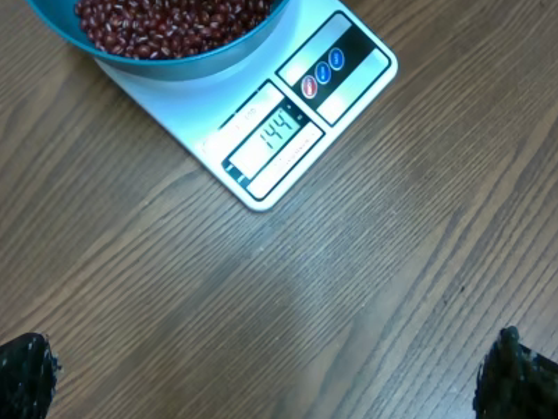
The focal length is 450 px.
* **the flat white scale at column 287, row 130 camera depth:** 31.3 cm.
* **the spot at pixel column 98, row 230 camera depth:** 31.7 cm.
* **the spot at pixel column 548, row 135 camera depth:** 33.7 cm.
